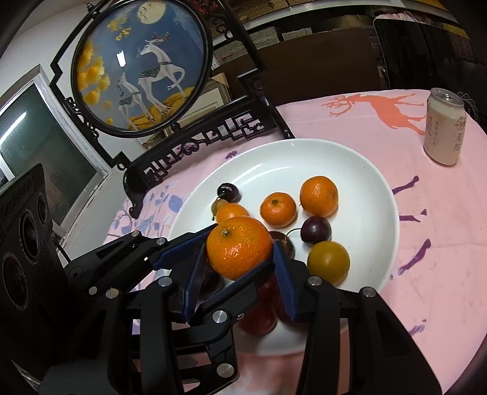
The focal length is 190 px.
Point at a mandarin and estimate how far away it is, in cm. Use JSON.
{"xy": [239, 243], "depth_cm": 11.0}
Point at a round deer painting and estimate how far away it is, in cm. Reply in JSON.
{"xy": [139, 66], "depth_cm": 24.0}
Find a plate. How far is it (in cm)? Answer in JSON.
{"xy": [364, 222], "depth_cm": 15.0}
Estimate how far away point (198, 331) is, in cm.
6.4
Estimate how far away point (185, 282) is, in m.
0.08
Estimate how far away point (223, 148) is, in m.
0.39
